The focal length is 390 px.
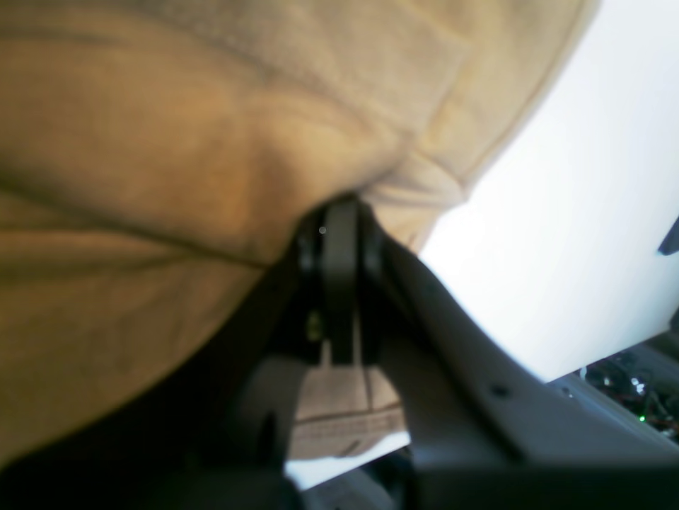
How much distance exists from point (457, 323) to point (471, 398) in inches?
0.61

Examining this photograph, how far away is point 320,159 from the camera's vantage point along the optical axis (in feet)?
0.339

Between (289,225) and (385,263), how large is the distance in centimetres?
3.2

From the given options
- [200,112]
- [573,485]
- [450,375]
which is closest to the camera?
[573,485]

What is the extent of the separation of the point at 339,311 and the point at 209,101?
0.184 ft

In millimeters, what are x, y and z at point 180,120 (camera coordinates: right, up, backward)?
(-34, 29, -84)

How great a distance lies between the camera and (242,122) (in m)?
0.091

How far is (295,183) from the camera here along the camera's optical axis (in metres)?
0.102

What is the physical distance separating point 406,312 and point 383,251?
0.019 meters

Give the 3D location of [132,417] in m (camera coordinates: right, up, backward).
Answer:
(-0.028, -0.022, -0.053)

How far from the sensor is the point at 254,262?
0.107m

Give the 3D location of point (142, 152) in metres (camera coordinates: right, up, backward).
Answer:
(-0.042, 0.022, -0.083)

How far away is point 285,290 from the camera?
8.2cm

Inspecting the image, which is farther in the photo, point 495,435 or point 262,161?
point 262,161

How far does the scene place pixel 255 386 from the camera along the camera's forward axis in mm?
64

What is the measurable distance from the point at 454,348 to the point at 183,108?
7.3 cm

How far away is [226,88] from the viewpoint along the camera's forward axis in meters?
0.087

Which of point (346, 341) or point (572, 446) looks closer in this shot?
point (572, 446)

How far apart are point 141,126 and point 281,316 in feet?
0.160

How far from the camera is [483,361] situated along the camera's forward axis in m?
0.062

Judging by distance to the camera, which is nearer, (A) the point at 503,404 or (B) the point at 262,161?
(A) the point at 503,404

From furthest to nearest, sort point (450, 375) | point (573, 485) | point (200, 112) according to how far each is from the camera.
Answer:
point (200, 112)
point (450, 375)
point (573, 485)

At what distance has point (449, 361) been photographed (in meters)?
0.063
